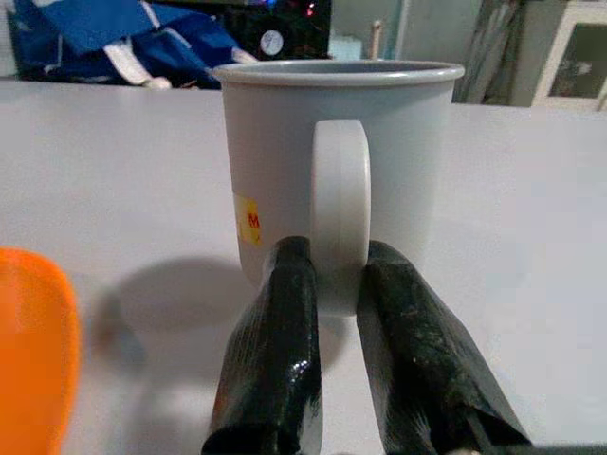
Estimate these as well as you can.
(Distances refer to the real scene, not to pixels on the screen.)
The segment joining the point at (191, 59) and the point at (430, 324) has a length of 28.9 inches.
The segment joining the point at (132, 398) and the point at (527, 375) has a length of 6.1 inches.
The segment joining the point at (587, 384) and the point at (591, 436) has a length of 1.0 inches.
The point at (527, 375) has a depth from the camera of 6.1 inches.
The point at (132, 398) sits 5.5 inches from the camera.
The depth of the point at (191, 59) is 27.2 inches.
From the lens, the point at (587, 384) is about 6.0 inches away.
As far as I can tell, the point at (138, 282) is 7.7 inches from the camera.
